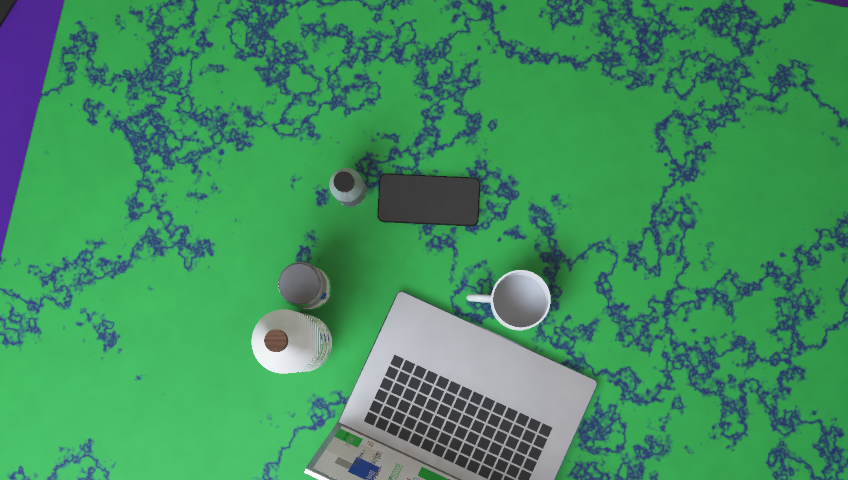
Along the camera's viewing axis, the phone at (428, 199) is 2.2 m out.
The z-distance from the camera to the bottle at (291, 342) is 1.9 m.
The range from the camera to the spot at pixel (510, 434) is 2.2 m.
The mug at (518, 300) has a depth from the camera of 2.2 m.
